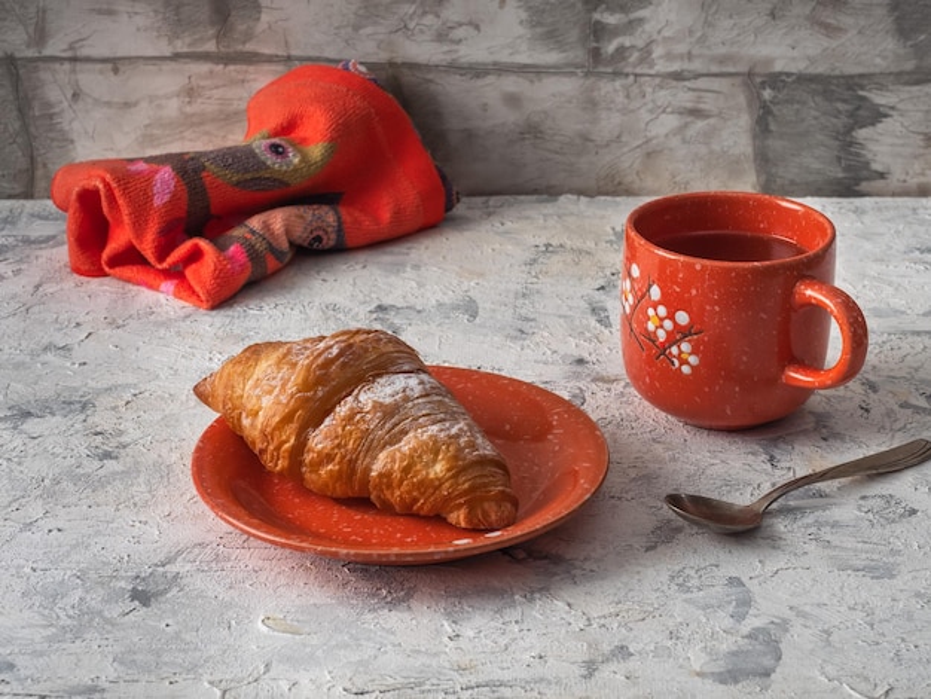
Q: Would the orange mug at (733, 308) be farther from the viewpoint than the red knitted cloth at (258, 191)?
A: No
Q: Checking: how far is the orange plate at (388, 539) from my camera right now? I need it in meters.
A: 0.767 meters from the camera.
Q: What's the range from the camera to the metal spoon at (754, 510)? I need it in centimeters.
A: Approximately 79.9 centimeters.
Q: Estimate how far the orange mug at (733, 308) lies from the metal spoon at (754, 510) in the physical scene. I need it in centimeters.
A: That's roughly 8.5 centimeters.
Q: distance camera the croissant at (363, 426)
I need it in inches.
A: About 30.8 inches.
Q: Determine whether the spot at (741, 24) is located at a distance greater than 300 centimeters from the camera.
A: No
